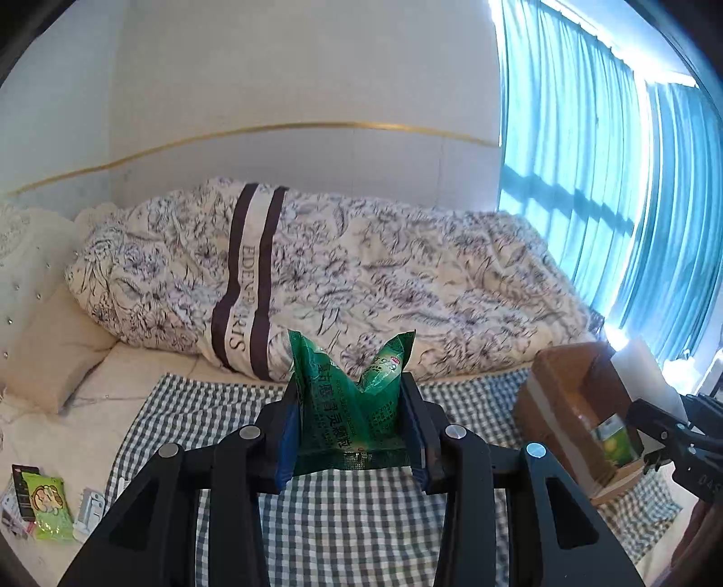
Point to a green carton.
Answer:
[617,440]

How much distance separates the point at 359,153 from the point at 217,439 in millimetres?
1162

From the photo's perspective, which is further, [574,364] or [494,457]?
[574,364]

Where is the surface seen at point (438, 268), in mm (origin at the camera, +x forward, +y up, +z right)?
(727, 113, 240)

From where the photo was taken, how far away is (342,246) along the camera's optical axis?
0.774 m

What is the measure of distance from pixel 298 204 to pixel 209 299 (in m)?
0.401

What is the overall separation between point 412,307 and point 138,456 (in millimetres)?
653

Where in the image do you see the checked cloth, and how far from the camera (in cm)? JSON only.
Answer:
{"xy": [353, 519], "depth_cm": 31.2}

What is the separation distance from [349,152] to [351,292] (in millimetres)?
745

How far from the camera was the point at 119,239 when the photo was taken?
23.11 inches

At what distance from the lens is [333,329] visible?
0.588 metres

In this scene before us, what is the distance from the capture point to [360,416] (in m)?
0.097

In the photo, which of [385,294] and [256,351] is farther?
[385,294]

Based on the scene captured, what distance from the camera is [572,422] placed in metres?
0.281

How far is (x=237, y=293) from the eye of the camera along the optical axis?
70.0cm

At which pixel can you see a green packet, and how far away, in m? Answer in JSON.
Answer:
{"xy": [353, 398], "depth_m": 0.098}

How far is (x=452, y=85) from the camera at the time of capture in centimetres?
90.9

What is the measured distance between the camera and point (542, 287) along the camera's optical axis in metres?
0.629

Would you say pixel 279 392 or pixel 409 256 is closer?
pixel 279 392

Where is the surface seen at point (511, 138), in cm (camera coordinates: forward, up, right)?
(108.2, 90.6, 84.9)
